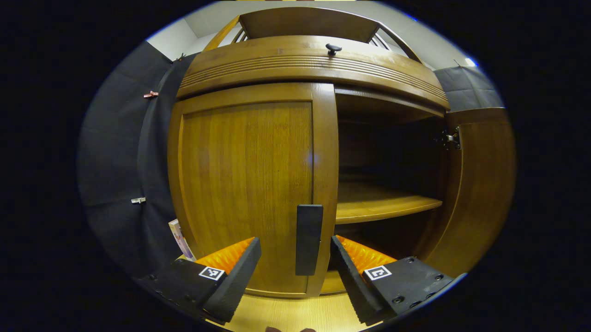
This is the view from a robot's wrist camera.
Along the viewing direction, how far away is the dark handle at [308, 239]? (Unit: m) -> 0.160 m, roughly.
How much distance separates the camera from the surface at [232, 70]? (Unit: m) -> 0.161 m, roughly.
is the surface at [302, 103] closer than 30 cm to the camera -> yes
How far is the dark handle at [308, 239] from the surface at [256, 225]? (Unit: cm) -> ~8.1 cm
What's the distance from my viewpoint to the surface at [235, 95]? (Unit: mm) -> 169 mm.
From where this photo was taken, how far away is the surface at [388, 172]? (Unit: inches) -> About 16.8 in from the camera.
